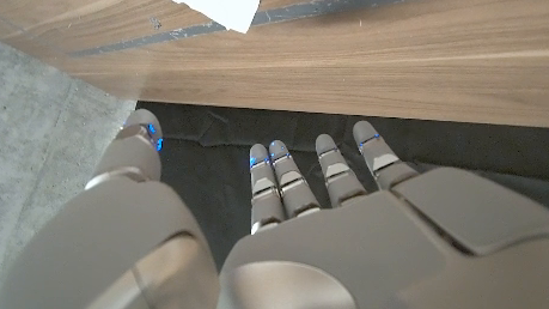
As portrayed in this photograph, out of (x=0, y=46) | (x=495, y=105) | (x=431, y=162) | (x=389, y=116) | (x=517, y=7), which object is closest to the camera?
(x=517, y=7)

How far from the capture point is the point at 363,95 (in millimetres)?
416

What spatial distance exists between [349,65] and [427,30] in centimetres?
10.2

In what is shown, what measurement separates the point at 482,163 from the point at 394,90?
15.7 cm

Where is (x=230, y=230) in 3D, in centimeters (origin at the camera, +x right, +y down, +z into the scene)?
(-10.0, 15.5, 59.2)

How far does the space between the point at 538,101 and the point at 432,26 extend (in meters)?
0.176

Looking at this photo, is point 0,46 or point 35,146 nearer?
point 0,46

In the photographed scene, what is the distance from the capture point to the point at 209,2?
276mm

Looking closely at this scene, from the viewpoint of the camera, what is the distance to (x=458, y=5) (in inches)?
8.66

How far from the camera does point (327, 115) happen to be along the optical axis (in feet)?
1.732

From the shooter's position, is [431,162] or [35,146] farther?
[35,146]

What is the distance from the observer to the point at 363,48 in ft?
1.006

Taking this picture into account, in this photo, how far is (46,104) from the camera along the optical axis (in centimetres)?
80.2

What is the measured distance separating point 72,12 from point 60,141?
1.892ft

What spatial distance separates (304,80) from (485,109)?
245 mm

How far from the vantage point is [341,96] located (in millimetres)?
436

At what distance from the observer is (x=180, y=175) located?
73.7 cm

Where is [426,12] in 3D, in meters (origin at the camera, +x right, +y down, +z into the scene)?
(0.133, -0.115, 0.236)

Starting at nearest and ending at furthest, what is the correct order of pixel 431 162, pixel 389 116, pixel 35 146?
pixel 431 162 < pixel 389 116 < pixel 35 146

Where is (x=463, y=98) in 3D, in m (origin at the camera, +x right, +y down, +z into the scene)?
(0.242, -0.066, 0.348)

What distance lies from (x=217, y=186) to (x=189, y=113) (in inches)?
9.99

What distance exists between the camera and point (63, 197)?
84.8cm

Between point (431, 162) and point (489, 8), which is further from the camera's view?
point (431, 162)
